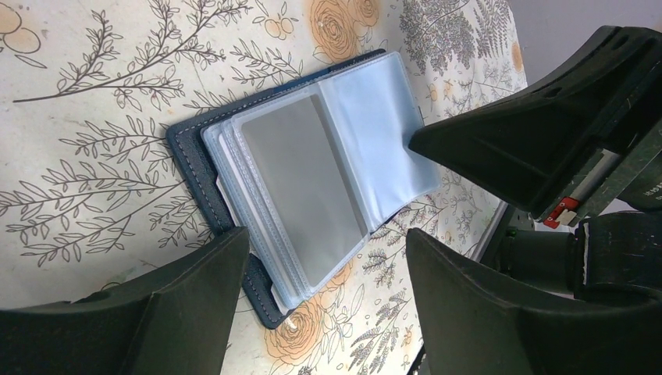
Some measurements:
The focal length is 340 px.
Q1. The spot at pixel (336, 17) and the spot at pixel (53, 144): which of them is farther from the lens? Answer in JSON.
A1. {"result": "spot at pixel (336, 17)"}

Q2. Seen from the camera, which is farther off, the spot at pixel (518, 320) or the spot at pixel (436, 41)? Answer in JSON.
A2. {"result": "spot at pixel (436, 41)"}

Q3. Tell me the distance between the camera and the spot at pixel (493, 258). [metres] Answer in JSON.
A3. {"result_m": 0.341}

Q4. depth from camera for the spot at pixel (105, 75)
[metres] Answer in JSON.
A4. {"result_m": 0.120}

Q5. Is the spot at pixel (400, 130) nearer than 0.1 m to the camera or not? Answer in JSON.
A5. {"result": false}

